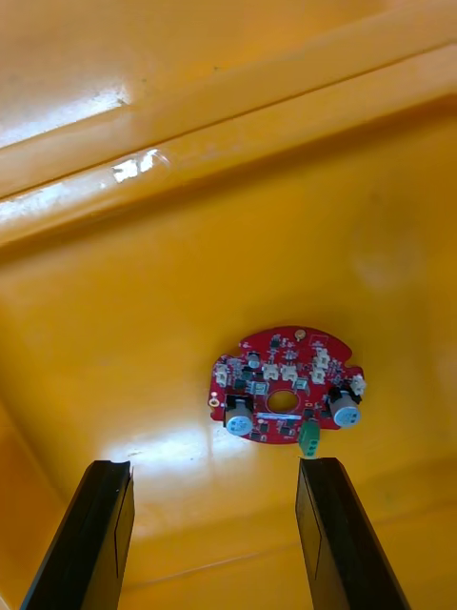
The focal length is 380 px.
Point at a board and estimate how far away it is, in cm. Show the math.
Location: (283, 387)
Edges: (214, 367), (359, 404)
Apparent size = sqrt((359 - 214)**2 + (404 - 367)**2) = 150 px
Real size ~ 8.8 cm
Depth = focal length * real size / apparent size = 380 * 8.8 / 150 = 22.3 cm
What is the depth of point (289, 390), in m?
0.23
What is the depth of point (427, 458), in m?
0.26
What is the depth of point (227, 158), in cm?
13.3
